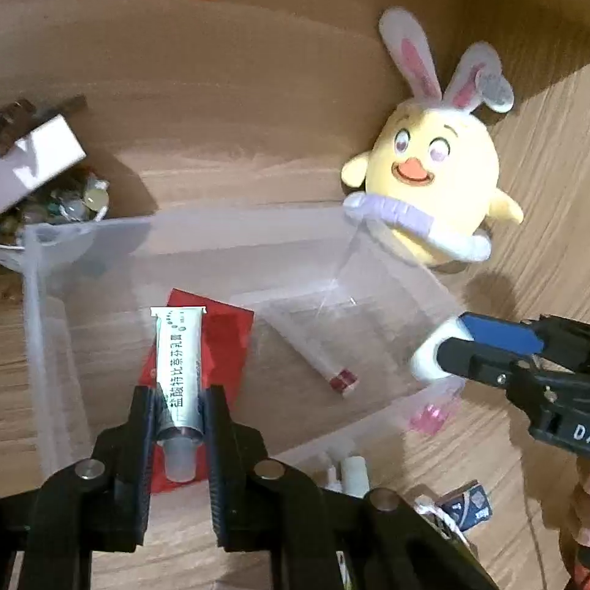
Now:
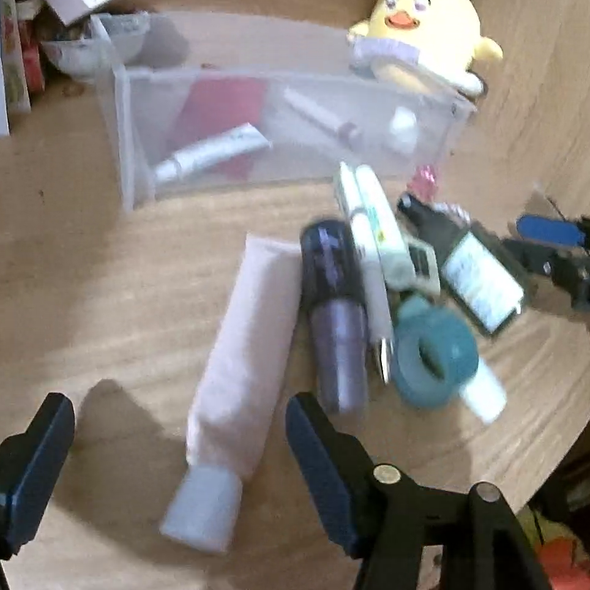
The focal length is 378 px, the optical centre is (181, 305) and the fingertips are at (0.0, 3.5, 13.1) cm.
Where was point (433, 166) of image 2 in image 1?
[442, 407]
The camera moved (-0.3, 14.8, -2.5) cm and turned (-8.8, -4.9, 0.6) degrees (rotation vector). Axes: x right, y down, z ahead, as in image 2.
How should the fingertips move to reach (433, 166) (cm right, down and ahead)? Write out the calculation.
Match in image 1: (442, 407)
Lens distortion: too large to triangulate
Depth ≈ 23.5 cm
Right of the camera ≈ 19.8 cm
Down from the camera ≈ -10.9 cm
Offset = (right, down, depth) − fingertips = (19.8, -10.9, 23.5) − (0.0, 3.5, 13.1) = (19.8, -14.4, 10.4) cm
Between the fingers? no
